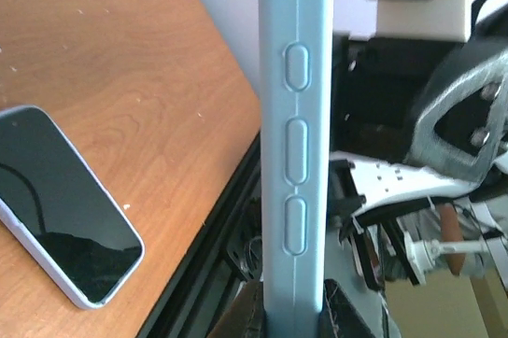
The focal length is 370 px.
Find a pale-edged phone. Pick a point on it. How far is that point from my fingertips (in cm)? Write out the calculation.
Where the fingertips would meet: pixel (290, 302), depth: about 9.5 cm
Pale-edged phone: pixel (49, 197), depth: about 26.0 cm
Forward = object depth - fingertip depth = 26.0 - 9.5 = 16.5 cm
Right of the fingertips: about -17.1 cm
Down from the fingertips: about -1.4 cm
Distance = sqrt(forward^2 + right^2 + down^2) = sqrt(16.5^2 + (-17.1)^2 + (-1.4)^2) = 23.8 cm
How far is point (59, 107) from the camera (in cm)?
30.9
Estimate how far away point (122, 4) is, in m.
0.443
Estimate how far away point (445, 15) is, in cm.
18.3
